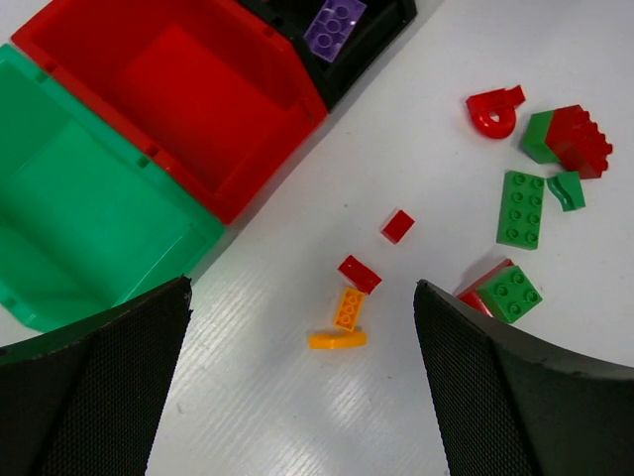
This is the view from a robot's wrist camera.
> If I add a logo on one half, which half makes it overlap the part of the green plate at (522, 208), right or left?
right
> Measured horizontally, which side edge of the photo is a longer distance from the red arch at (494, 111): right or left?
left
